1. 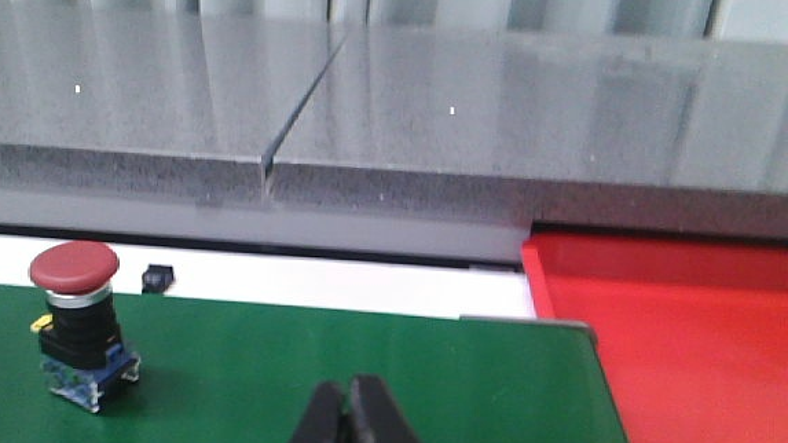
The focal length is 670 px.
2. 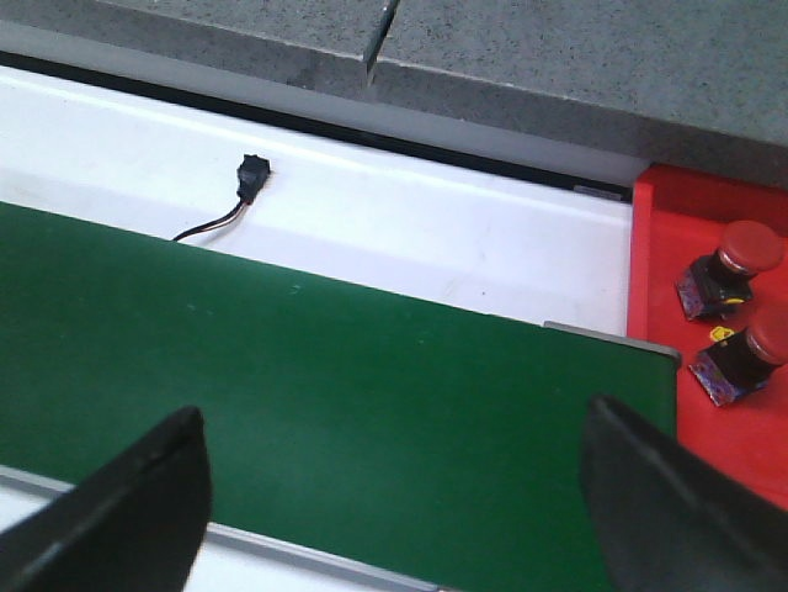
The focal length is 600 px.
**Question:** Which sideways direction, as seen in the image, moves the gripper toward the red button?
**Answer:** right

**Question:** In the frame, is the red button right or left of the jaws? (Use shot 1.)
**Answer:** left

